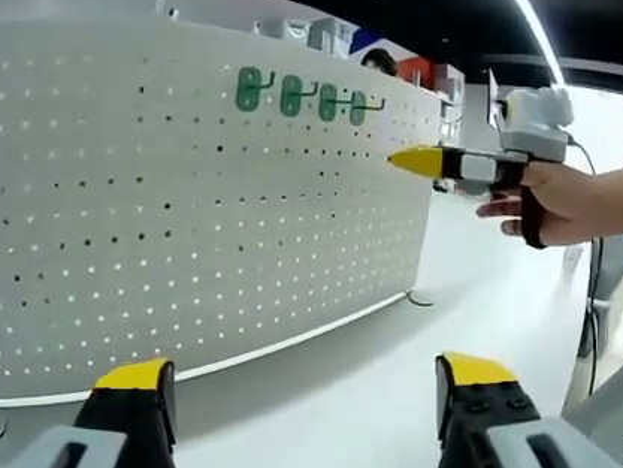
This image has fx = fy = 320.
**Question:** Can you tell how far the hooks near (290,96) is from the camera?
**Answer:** approximately 31.1 cm

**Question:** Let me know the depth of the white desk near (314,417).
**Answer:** approximately 29.8 cm

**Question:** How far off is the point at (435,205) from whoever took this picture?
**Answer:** approximately 150.5 cm

